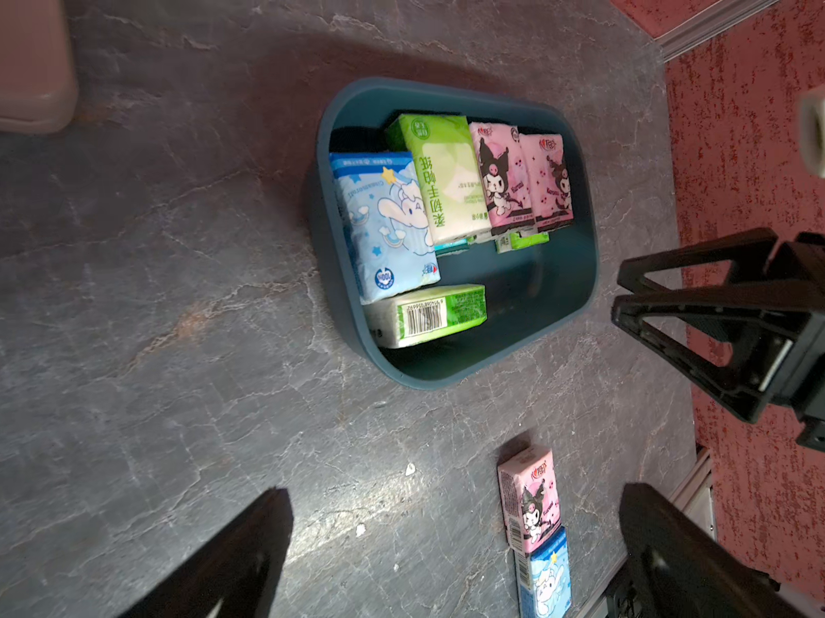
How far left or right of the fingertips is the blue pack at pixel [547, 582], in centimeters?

I'd say 8 centimeters right.

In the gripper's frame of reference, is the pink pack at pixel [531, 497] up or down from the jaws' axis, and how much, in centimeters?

The up/down offset of the pink pack at pixel [531, 497] from the tool axis, in the tool frame, is 19 centimeters down.

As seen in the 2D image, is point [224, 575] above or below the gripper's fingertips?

Point [224, 575] appears below the gripper's fingertips in the 2D image.

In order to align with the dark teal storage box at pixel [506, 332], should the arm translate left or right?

Right for the dark teal storage box at pixel [506, 332].

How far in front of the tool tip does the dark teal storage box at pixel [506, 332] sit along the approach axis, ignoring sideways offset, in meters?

Looks like 0.17 meters.

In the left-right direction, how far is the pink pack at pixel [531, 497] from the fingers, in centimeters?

My estimate is 7 centimeters right.

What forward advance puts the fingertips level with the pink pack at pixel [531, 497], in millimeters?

Something like 140 millimeters.

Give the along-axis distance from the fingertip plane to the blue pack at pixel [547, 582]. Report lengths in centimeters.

Around 11 centimeters forward.

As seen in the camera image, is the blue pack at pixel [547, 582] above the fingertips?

No.

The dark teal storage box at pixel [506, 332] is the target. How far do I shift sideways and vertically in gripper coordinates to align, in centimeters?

Aligning the claw with the dark teal storage box at pixel [506, 332] in the gripper's own frame takes 4 centimeters right and 5 centimeters down.

